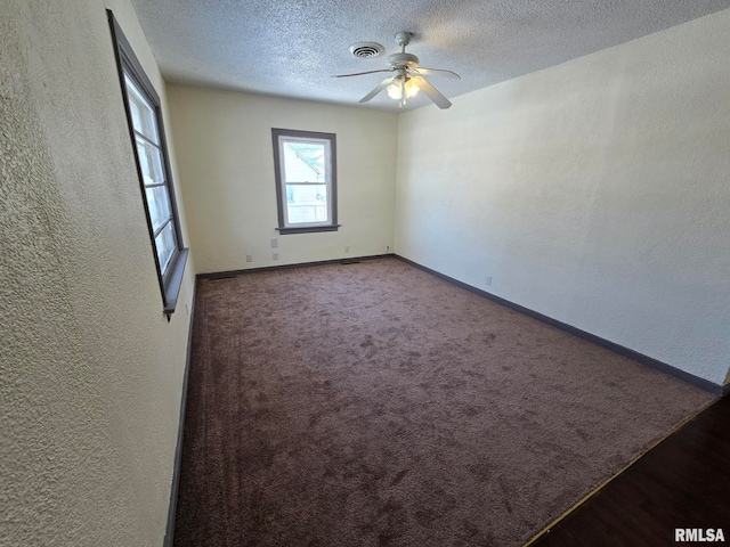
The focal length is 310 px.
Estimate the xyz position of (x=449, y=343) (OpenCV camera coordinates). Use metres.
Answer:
(0.76, 0.63, 2.73)

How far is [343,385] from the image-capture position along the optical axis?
7.09 ft

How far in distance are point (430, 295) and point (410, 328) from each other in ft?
3.21

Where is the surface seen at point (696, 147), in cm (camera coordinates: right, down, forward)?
(224, -85, 207)

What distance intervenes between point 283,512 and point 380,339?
160 centimetres

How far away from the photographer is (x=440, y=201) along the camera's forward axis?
436 cm

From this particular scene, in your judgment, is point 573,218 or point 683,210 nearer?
point 683,210

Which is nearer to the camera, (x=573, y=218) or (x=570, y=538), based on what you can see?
(x=570, y=538)

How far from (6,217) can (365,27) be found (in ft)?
7.96

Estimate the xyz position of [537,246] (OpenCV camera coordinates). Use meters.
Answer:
(1.79, -0.28, 3.17)

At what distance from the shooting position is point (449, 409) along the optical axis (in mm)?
1955

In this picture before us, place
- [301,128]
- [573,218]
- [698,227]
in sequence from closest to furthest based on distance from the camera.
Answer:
[698,227]
[573,218]
[301,128]

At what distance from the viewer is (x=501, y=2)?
1853mm

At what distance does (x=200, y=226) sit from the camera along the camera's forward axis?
13.5 ft

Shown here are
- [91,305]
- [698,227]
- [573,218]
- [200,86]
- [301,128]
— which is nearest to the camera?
[91,305]

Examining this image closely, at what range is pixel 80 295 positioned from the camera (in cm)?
70

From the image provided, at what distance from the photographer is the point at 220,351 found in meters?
2.52

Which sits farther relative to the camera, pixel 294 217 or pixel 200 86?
pixel 294 217

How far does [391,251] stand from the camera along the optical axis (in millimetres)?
5621

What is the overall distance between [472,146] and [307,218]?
2.57 m

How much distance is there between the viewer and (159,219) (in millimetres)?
2496

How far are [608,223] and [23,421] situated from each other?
133 inches

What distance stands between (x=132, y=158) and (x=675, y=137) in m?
3.38
